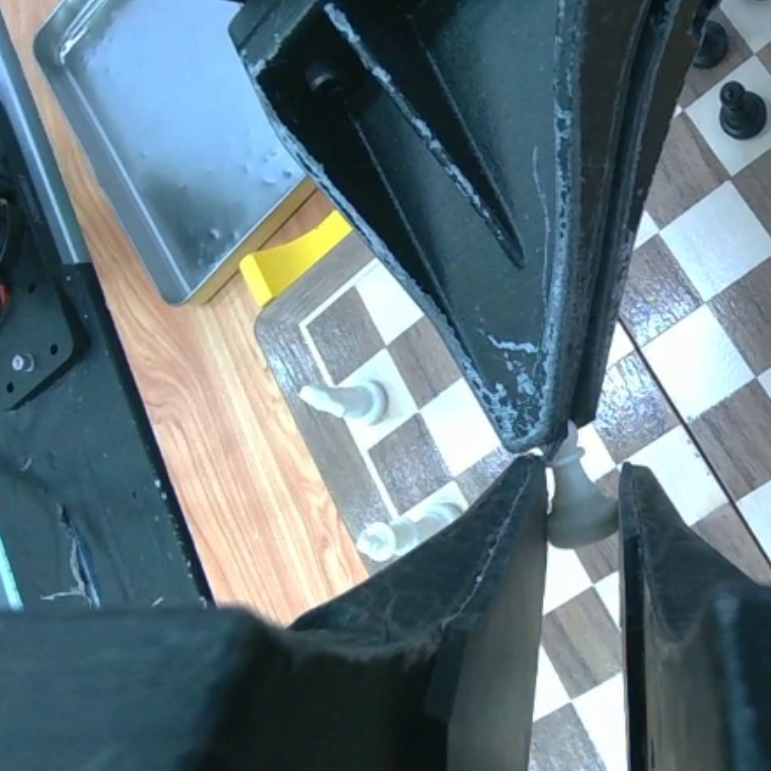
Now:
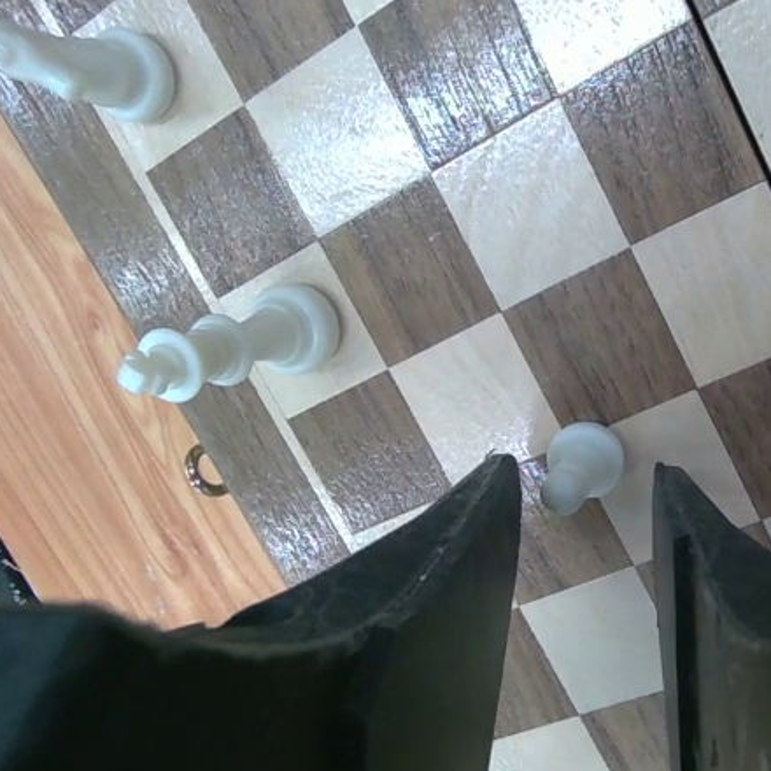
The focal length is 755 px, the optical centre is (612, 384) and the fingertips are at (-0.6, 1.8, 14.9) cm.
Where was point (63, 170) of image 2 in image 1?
[326, 454]
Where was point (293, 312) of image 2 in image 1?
[440, 517]
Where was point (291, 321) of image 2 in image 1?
[439, 522]
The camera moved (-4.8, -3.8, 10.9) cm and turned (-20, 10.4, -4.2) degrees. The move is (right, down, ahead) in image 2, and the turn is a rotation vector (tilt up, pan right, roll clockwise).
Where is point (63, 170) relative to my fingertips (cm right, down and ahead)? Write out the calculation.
Same point in image 1: (326, 454)
Lens distortion: too large to triangulate
Depth ≈ 16.7 cm
Right of the camera ≈ -12.3 cm
Down from the camera ≈ -4.8 cm
From the fingertips = (right, down, depth) − fingertips = (-12.3, -4.8, 16.7) − (-0.6, 1.8, 14.9) = (-11.7, -6.6, 1.8) cm
Would closing now pinch that exact spot? no
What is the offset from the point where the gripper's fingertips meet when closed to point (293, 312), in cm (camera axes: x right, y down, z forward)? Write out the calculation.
Same point in image 1: (440, 517)
Lens distortion: small
Without the rotation = (440, 517) rotated by (20, -10.4, 4.2) degrees = (286, 231)
Disparity in y = 231 − 312 = -81 px
Pixels from centre = 231 − 384 = -153 px
Depth = (focal length × move down − pixels from centre × move ahead) / disparity = (755 × (-3.8) − (-153) × 10.9) / (-81) = (-2869 − (-1667.7)) / (-81) = -1201.3 / (-81) = 14.8 cm
Right of the camera = (x − centre x) × depth / focal length = (293 − 612) × 14.8 / 755 = -6.3 cm
Down from the camera = (y − centre y) × depth / focal length = (312 − 384) × 14.8 / 755 = -1.4 cm
From the fingertips = (right, down, depth) − fingertips = (-6.3, -1.4, 14.8) − (-0.6, 1.8, 14.9) = (-5.7, -3.2, -0.1) cm
Would closing now pinch that exact spot? no
